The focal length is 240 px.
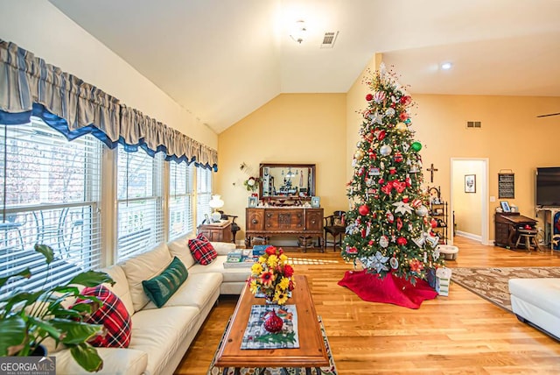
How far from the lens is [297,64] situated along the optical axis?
4504 millimetres

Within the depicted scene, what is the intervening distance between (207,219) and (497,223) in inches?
263

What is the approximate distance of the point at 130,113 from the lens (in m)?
2.38

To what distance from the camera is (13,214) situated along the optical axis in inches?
58.4

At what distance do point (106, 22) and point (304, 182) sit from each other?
4560 mm

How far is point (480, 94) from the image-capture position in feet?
19.0

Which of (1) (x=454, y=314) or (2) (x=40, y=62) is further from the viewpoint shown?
(1) (x=454, y=314)

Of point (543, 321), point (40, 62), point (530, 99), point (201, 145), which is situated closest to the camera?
point (40, 62)

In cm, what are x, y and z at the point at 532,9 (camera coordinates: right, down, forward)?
(322, -227, 312)

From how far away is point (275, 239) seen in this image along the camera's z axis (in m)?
5.88

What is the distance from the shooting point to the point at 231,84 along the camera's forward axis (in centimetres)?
407

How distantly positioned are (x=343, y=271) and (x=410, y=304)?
1330 millimetres

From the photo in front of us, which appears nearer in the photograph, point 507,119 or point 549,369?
point 549,369

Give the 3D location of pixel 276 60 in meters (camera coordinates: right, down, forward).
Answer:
(-0.05, -2.21, 4.27)

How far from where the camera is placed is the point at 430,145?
5820 mm

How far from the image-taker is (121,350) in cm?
134

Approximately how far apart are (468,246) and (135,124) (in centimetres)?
712

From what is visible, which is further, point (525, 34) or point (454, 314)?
point (525, 34)

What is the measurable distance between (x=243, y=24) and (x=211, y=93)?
135 cm

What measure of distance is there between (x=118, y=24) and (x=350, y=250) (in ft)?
11.4

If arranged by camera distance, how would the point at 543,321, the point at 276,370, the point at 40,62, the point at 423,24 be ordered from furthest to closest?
1. the point at 423,24
2. the point at 543,321
3. the point at 276,370
4. the point at 40,62

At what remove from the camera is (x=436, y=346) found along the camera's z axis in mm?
2244

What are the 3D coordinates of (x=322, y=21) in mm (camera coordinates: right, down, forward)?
(564, -2204, 3248)
